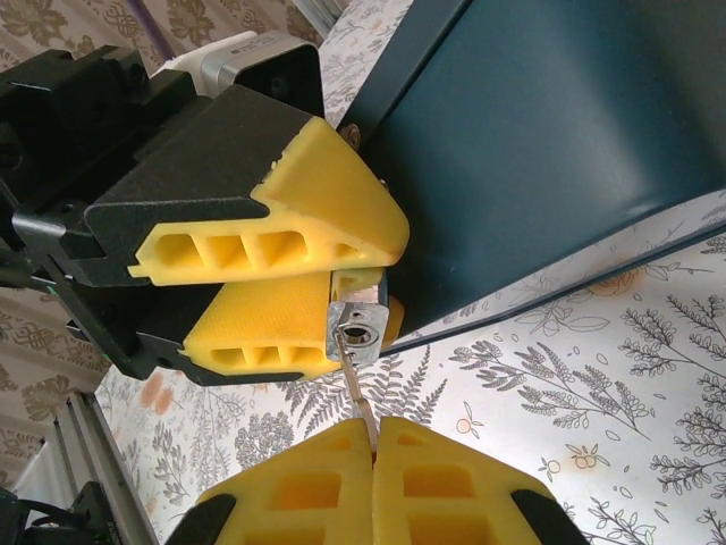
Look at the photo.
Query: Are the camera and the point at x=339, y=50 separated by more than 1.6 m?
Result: no
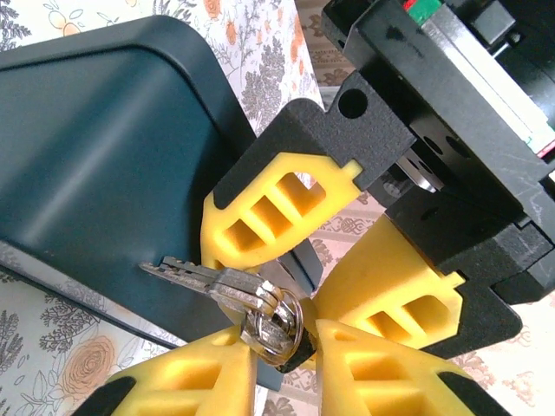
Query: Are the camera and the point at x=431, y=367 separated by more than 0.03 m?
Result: yes
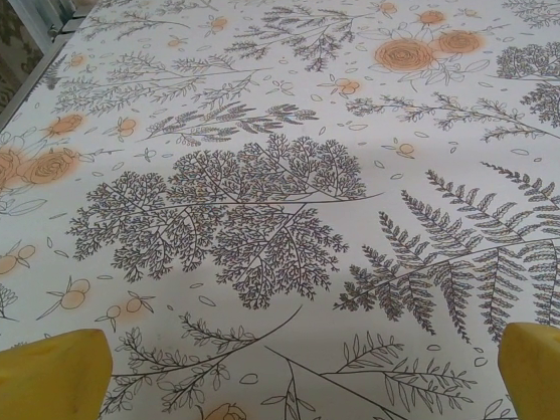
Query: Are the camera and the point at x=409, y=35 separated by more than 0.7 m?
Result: no
